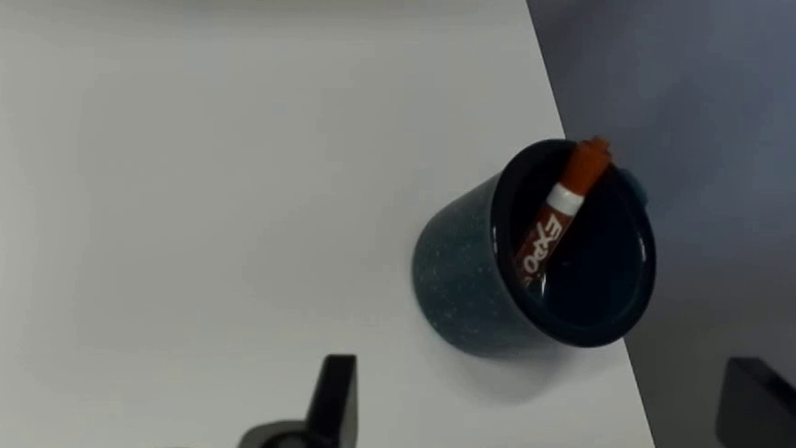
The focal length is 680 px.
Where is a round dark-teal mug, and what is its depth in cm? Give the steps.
Pixel: (467, 280)
Edge pixels: (413, 258), (652, 235)
Size in pixels = √((652 - 413)² + (258 - 235)²) = 240 px
Actual size ≈ 12.8 cm
Distance = focal length · actual size / size in pixels = 680 · 12.8 / 240 = 36.3 cm
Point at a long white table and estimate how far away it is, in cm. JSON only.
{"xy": [183, 201], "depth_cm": 33.9}
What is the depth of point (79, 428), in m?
0.302
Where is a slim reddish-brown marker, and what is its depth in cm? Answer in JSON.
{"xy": [558, 214], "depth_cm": 33.9}
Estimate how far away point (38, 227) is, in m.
0.308
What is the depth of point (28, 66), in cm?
31.6
